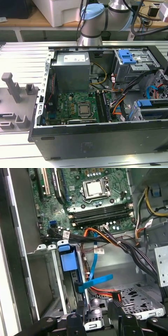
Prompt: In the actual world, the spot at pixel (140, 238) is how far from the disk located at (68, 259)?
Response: about 19.1 centimeters

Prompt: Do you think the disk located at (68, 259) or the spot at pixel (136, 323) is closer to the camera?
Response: the spot at pixel (136, 323)

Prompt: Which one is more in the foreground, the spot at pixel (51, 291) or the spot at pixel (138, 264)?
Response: the spot at pixel (138, 264)

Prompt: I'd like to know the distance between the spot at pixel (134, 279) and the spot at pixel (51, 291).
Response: about 22.3 centimeters

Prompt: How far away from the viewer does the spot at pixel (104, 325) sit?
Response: about 20.6 centimeters

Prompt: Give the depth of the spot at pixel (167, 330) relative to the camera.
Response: about 9.1 centimeters

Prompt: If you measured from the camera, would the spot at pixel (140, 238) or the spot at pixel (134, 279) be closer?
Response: the spot at pixel (140, 238)

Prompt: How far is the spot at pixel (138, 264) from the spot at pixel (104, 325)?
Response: about 12.3 centimeters

